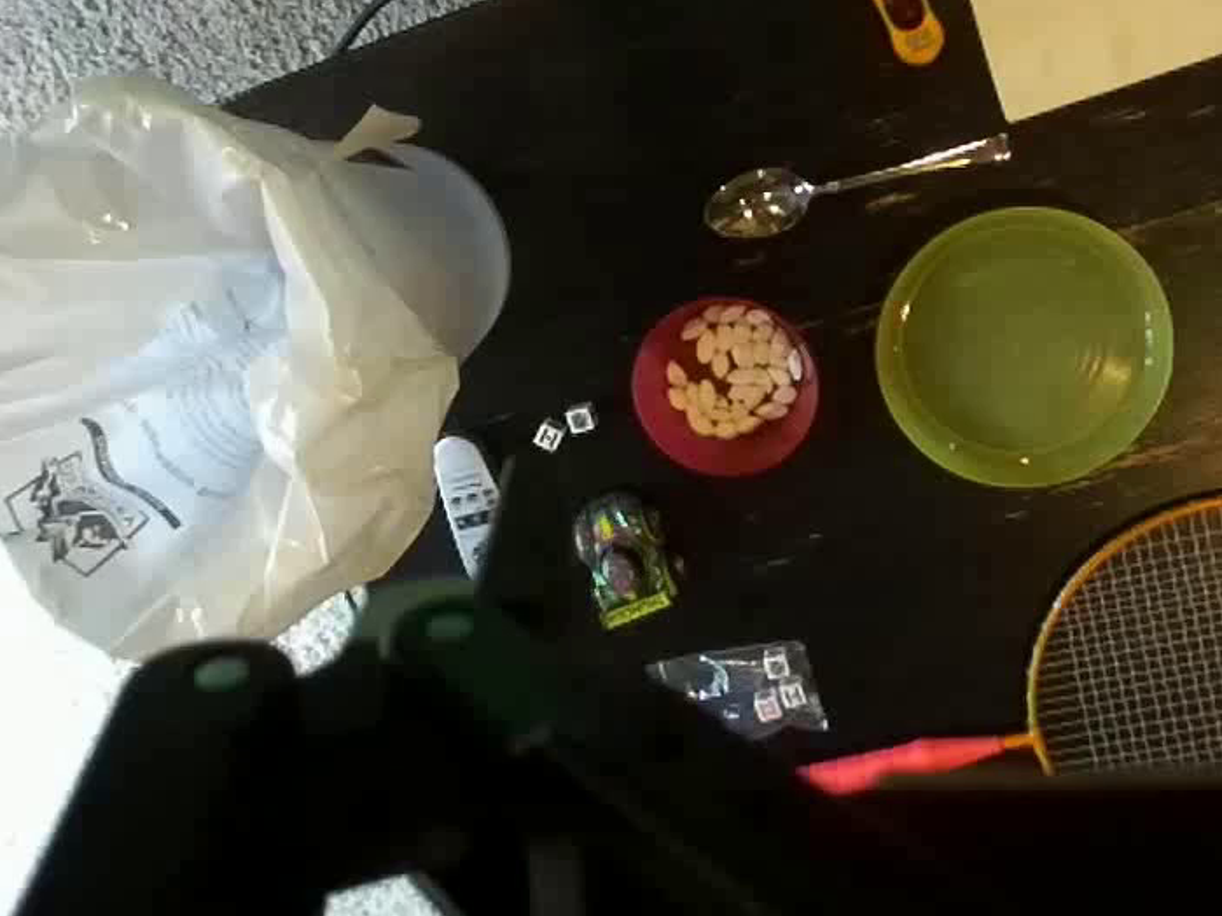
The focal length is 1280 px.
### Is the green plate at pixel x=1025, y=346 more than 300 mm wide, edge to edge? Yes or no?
No.

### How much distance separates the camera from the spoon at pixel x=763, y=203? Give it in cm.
Approximately 83.5 cm.

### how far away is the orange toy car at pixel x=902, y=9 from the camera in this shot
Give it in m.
Approximately 0.790 m.

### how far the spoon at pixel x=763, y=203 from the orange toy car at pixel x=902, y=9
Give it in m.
Approximately 0.148 m.

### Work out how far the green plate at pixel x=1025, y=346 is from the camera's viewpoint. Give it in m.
Approximately 0.835 m.

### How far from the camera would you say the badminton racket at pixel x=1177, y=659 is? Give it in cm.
Approximately 85.0 cm.

